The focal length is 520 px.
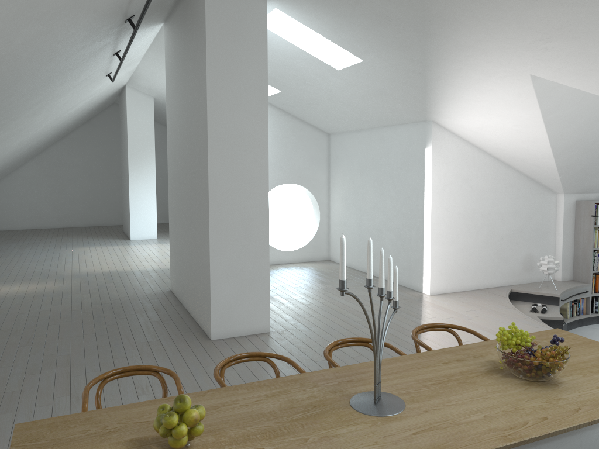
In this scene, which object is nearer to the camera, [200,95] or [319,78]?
[200,95]

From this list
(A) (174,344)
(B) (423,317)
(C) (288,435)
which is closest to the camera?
(C) (288,435)

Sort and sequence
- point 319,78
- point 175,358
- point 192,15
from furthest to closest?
point 319,78, point 192,15, point 175,358

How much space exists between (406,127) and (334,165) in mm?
2564

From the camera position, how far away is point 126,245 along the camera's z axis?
12995 millimetres

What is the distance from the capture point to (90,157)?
1724 cm

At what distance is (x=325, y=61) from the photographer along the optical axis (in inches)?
276

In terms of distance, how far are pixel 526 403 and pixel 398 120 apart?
6200 mm

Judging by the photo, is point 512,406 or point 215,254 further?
point 215,254

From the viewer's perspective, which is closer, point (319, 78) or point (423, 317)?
point (423, 317)

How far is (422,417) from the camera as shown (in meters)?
2.34

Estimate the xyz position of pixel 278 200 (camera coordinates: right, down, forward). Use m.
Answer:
(-0.73, -0.28, 17.73)

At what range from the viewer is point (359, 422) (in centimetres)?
230

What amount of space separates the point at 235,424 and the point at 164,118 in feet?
50.7

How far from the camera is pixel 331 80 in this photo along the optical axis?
7.59 metres

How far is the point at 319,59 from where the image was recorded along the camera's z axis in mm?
6987

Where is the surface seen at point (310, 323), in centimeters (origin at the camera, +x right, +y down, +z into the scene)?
(14, 142, 643)

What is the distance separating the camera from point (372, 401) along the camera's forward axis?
8.08 feet

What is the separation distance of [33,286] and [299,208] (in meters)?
10.6

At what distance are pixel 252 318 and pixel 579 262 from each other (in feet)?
19.4

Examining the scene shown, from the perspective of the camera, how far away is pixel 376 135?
9.04 metres

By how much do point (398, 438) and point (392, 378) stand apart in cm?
63

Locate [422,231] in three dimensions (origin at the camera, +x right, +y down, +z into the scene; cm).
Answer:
(188, 35, 794)
